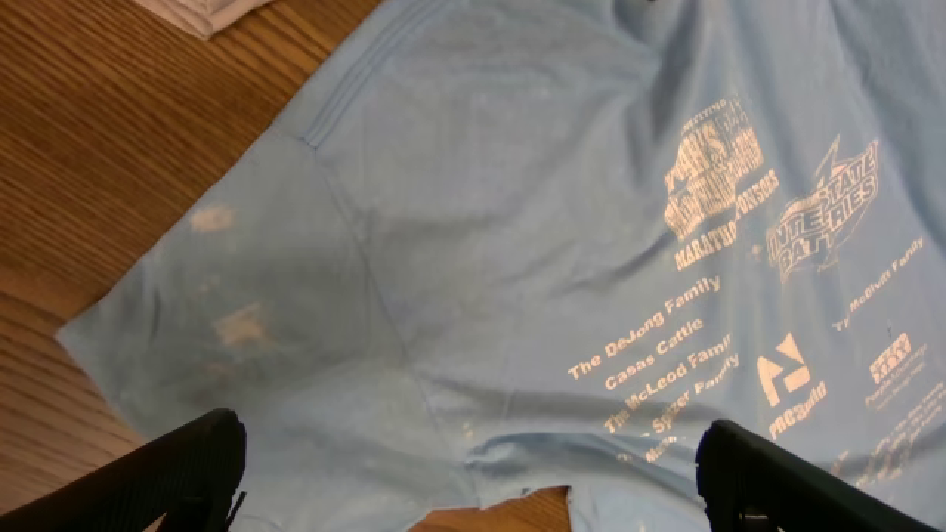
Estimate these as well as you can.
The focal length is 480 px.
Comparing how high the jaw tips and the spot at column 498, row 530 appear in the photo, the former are higher.
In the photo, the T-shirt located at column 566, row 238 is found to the right of the gripper.
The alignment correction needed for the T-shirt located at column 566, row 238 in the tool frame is 53 millimeters right and 33 millimeters down.
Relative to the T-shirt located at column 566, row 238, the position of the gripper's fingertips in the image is lower.
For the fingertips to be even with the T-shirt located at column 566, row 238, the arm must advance 182 millimeters.
